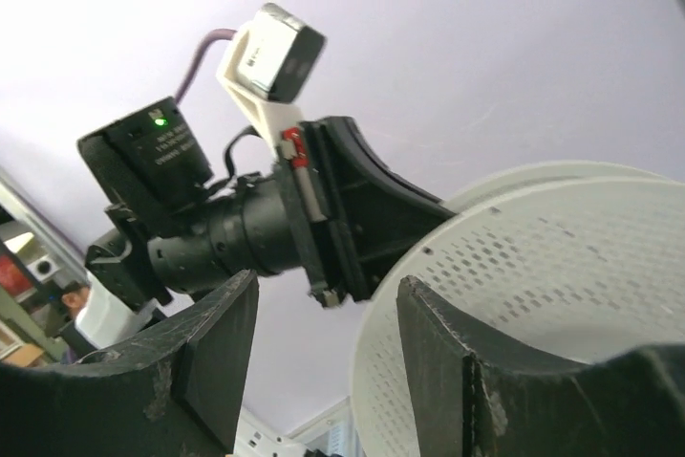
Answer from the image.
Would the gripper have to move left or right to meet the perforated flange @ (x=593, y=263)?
Right for the perforated flange @ (x=593, y=263).

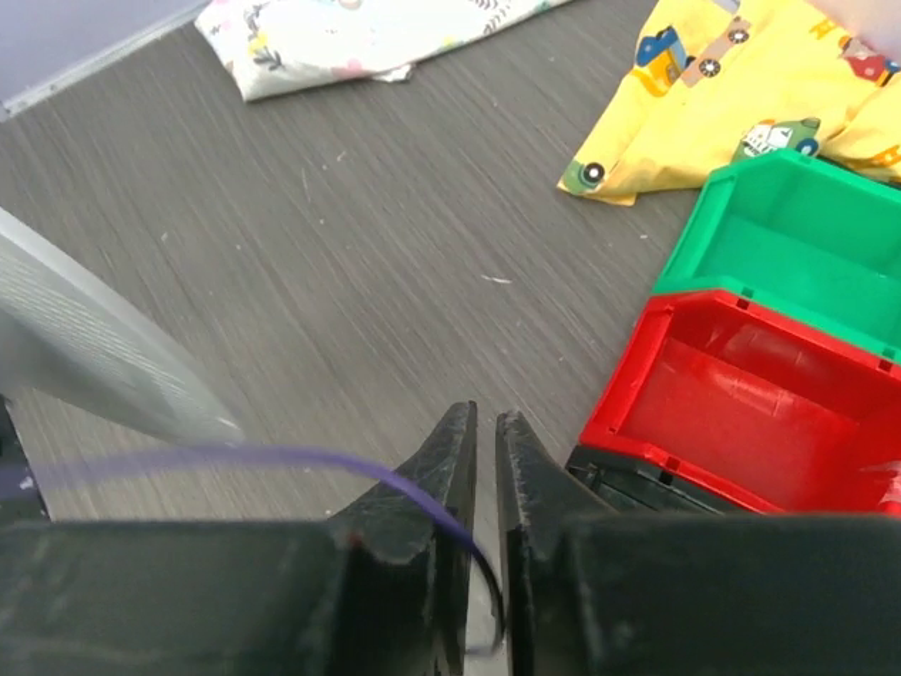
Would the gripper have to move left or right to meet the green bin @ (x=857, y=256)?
Right for the green bin @ (x=857, y=256).

